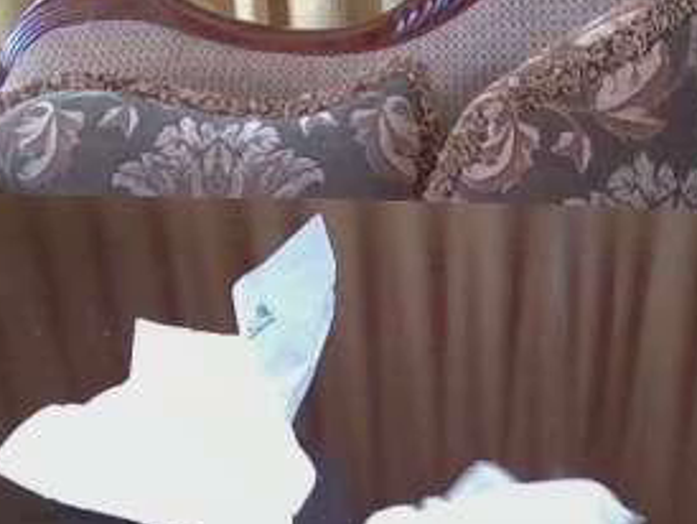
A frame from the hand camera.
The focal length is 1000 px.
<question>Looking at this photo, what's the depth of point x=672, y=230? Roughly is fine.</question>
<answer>About 0.5m.</answer>
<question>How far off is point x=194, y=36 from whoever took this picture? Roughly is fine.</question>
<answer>Around 1.7m.</answer>
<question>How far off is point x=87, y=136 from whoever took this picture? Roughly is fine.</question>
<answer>Somewhere near 1.5m.</answer>
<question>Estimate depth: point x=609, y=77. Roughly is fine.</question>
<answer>About 1.4m.</answer>
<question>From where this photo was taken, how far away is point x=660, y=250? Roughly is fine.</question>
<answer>About 0.4m from the camera.</answer>
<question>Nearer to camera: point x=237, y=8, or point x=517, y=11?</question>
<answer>Looks like point x=517, y=11.</answer>
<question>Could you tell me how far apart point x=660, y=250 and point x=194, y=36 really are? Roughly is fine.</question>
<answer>Roughly 1.4m in a straight line.</answer>
